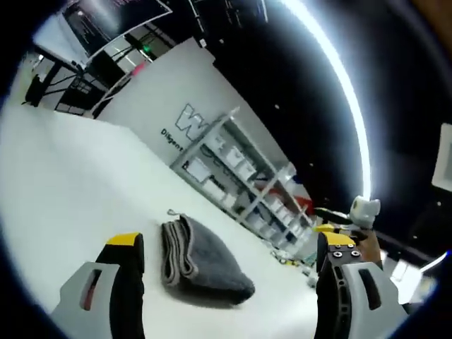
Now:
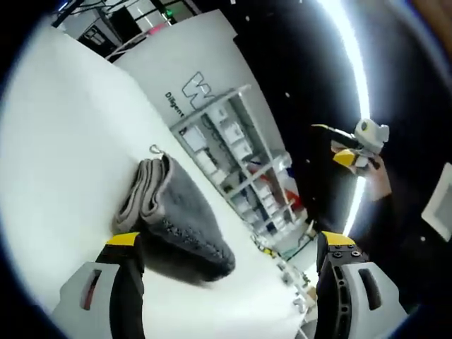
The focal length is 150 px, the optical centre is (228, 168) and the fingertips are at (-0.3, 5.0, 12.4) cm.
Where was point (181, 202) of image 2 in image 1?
[206, 256]
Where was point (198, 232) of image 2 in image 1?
[223, 275]
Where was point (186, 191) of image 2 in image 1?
[208, 246]
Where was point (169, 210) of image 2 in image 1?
[200, 265]
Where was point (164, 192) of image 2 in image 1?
[192, 253]
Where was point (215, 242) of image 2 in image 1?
[237, 278]
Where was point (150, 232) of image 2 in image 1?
[190, 283]
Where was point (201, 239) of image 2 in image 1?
[227, 280]
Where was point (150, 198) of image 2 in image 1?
[183, 258]
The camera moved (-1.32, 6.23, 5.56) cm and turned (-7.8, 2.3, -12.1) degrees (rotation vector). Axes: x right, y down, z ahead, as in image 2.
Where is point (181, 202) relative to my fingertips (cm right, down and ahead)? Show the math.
Same point in image 1: (206, 256)
Lens distortion: too large to triangulate
Estimated depth ≈ 17.6 cm
Right of the camera ≈ -5.8 cm
Down from the camera ≈ 4.2 cm
Offset = (right, down, depth) − fingertips = (-5.8, 4.2, 17.6) − (-0.3, 5.0, 12.4) = (-5.5, -0.8, 5.2) cm
Would closing now pinch that exact spot? no
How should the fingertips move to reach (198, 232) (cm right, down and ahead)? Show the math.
Same point in image 1: (223, 275)
Lens distortion: too large to triangulate
Estimated depth ≈ 14.7 cm
Right of the camera ≈ -3.3 cm
Down from the camera ≈ 6.8 cm
Offset = (right, down, depth) − fingertips = (-3.3, 6.8, 14.7) − (-0.3, 5.0, 12.4) = (-3.0, 1.8, 2.3) cm
Would closing now pinch that exact spot? no
